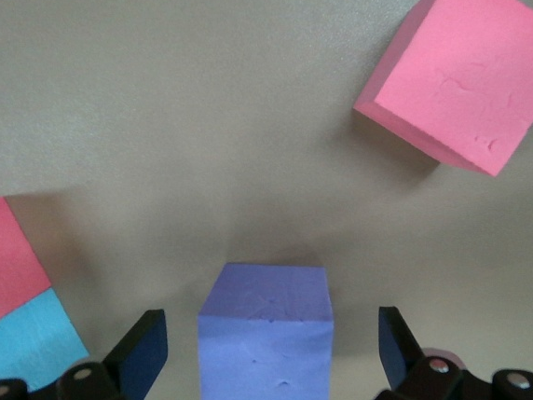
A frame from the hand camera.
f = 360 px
From the fingertips, how far forward (along the gripper axis) is the light blue block at (38,340) (inches)? 1.2
What horizontal-and-vertical displacement aligns the gripper with the red-pink block at (473,62) (inches)? Use signs: + is right and down. [+3.1, -4.3]
Estimate the sideways and vertical offset of the light blue block at (38,340) from the gripper's line of sight. Answer in inches. Positive means right and down. [-5.2, +1.2]
